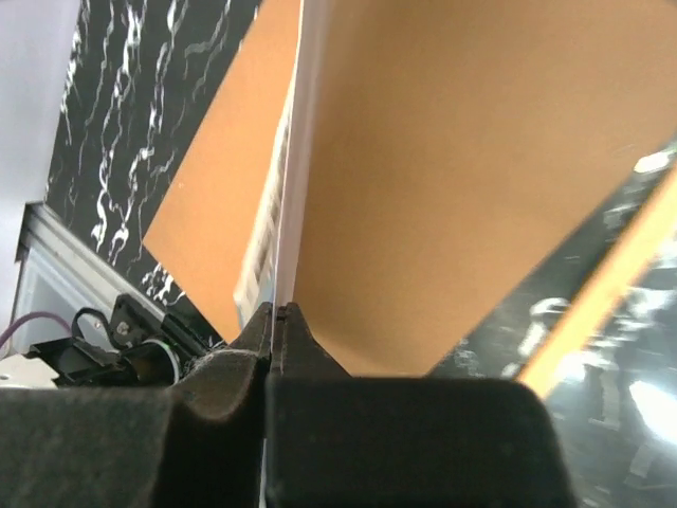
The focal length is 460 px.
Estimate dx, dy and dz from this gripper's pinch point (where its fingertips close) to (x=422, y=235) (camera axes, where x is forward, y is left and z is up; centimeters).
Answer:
(20.2, -8.2, 3.3)

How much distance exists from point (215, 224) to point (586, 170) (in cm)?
31.0

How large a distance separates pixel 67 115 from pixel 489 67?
48.5cm

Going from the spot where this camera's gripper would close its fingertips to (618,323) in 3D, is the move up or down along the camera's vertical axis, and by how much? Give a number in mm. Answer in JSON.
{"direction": "down", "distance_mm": 25}

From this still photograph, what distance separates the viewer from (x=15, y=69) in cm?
48.4

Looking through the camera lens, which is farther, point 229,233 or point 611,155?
point 229,233

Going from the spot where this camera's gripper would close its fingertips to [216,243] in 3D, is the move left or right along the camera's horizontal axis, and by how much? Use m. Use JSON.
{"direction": "left", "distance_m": 0.100}

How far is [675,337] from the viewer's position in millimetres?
291

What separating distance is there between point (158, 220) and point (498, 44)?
1.168ft

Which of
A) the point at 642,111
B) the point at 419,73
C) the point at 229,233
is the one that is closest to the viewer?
the point at 642,111

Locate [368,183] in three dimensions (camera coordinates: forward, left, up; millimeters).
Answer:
(364, -23, 55)

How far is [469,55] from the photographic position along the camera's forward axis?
12.61 inches

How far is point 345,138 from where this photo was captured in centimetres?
36.8

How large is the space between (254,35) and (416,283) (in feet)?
0.834

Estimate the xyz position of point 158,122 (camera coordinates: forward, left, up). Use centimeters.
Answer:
(46.4, 18.8, 13.7)

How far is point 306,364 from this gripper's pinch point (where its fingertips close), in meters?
0.059

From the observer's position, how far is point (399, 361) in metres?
0.370

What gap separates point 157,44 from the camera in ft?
1.484

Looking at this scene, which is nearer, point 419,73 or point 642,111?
point 642,111

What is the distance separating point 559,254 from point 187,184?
0.333 metres

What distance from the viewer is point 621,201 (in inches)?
11.61

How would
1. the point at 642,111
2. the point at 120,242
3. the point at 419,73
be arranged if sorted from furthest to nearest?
1. the point at 120,242
2. the point at 419,73
3. the point at 642,111

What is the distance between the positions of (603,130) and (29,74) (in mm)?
575

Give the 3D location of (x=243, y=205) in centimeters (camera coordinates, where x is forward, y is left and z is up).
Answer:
(42.2, 8.9, 4.5)

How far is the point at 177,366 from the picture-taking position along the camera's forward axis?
469 millimetres

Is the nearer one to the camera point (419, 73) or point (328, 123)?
point (419, 73)

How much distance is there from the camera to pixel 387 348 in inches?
14.68
